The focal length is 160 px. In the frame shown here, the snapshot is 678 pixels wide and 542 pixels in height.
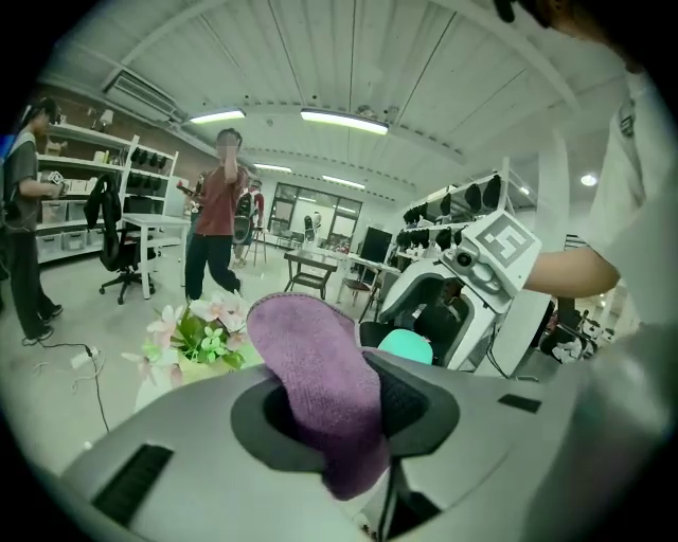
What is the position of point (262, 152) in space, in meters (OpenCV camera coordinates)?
(-2.233, -3.355, 3.582)

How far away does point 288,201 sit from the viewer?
16.188 feet

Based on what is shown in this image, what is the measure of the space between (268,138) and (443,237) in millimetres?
4195

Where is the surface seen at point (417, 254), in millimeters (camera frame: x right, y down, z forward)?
(1073, -261, 2148)

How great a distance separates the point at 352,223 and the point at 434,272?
5170 mm

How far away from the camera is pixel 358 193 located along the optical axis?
4846mm

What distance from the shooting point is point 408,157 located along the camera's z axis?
102.86 inches

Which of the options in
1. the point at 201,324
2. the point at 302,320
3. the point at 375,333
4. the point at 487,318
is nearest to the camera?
the point at 302,320

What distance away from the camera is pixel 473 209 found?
3.774ft

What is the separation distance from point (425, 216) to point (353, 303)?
1.739 meters

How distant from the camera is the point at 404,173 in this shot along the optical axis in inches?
130.56

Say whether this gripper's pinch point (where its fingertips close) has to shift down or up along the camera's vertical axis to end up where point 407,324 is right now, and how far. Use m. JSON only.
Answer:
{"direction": "down", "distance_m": 0.377}

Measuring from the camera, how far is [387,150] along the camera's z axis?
2.648m

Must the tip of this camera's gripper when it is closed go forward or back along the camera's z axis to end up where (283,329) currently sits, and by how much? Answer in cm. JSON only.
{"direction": "back", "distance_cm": 3.3}

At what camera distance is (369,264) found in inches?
87.92

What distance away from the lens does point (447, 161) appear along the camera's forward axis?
2175 mm

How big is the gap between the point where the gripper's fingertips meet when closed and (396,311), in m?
0.097

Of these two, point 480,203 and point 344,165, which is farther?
point 344,165

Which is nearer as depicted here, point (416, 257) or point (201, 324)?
point (201, 324)

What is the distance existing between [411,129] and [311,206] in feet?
12.270

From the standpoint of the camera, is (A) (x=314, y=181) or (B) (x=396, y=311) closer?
(B) (x=396, y=311)

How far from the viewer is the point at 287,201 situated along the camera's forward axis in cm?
493.4

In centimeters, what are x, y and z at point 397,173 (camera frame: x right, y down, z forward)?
(134.4, -243.0, 341.2)

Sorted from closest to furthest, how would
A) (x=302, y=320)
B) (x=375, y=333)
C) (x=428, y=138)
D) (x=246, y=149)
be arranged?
(x=302, y=320) < (x=375, y=333) < (x=428, y=138) < (x=246, y=149)

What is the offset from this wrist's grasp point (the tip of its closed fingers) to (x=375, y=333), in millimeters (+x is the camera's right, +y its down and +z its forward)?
(206, 343, 879)

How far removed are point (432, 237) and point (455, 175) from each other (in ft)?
6.044

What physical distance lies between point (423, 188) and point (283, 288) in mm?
4185
